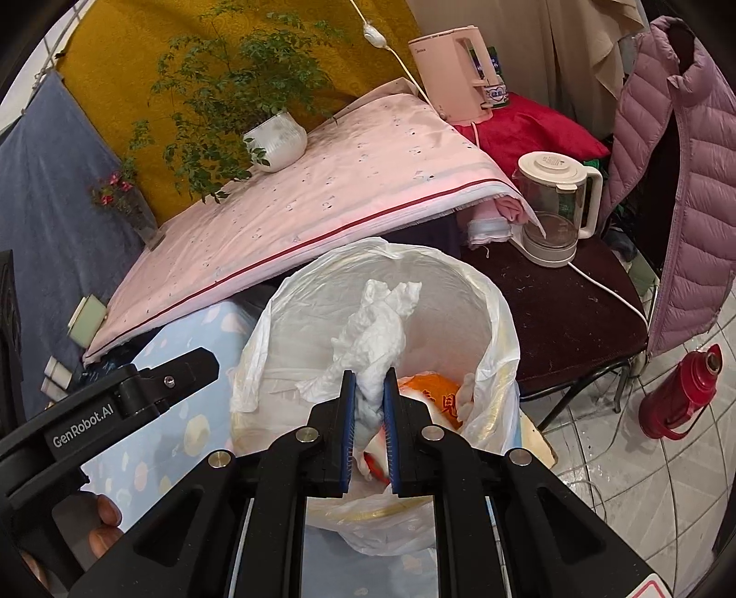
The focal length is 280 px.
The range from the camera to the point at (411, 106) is 0.566 m.
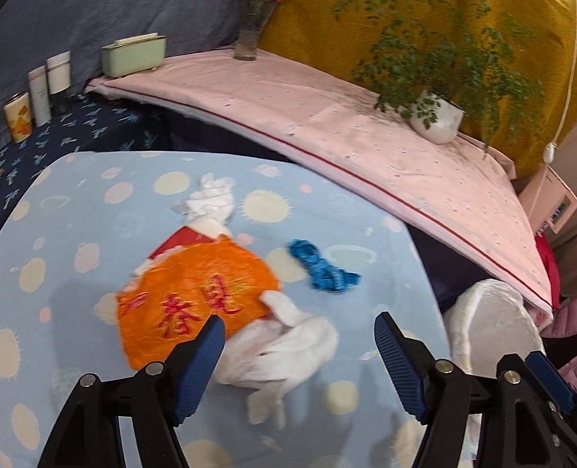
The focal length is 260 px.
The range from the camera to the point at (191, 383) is 0.071 m.
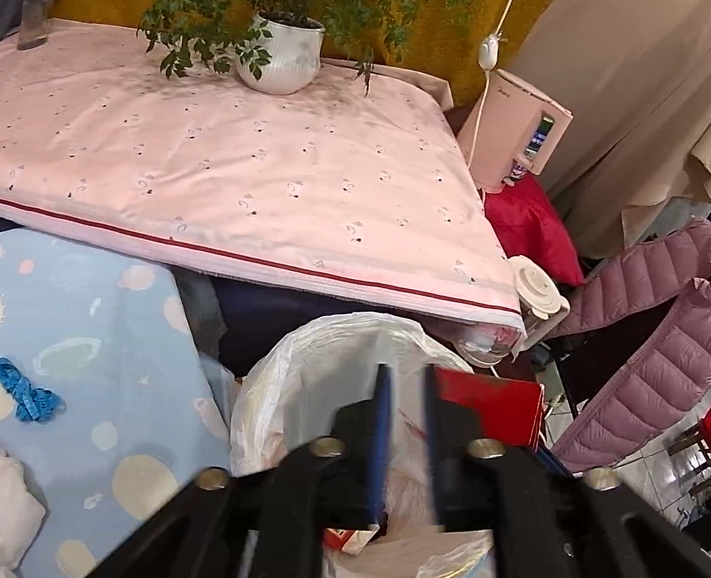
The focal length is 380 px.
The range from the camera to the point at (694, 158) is 0.574 m.
